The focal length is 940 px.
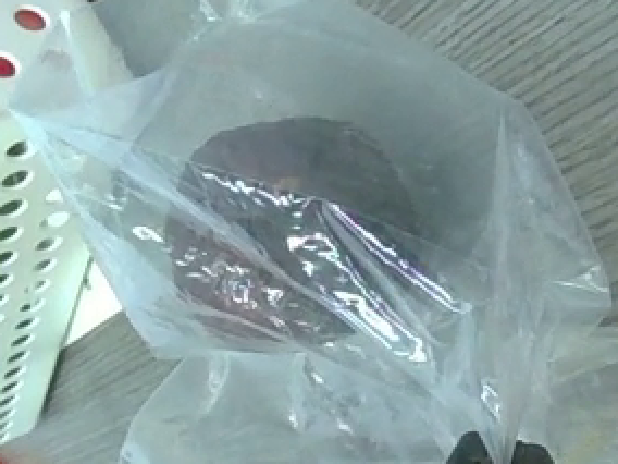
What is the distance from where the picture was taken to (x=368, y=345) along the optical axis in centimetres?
17.7

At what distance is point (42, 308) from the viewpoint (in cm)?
39.4

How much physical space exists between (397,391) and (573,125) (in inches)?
2.44

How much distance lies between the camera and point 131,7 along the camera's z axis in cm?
29.9

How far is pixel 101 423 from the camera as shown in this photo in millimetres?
447

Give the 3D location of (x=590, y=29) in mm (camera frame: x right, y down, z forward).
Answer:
(52, -38, 173)

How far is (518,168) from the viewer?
19.2 centimetres

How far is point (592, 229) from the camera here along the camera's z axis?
0.18 m

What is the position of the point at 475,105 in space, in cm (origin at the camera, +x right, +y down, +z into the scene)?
(3.5, -2.7, 20.1)

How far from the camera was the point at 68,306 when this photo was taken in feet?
1.33

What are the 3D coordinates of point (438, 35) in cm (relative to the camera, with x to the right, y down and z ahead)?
(2.8, -4.1, 20.5)

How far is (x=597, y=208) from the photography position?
182 mm

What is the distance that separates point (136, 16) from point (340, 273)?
0.14 metres

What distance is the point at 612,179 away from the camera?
6.96 inches
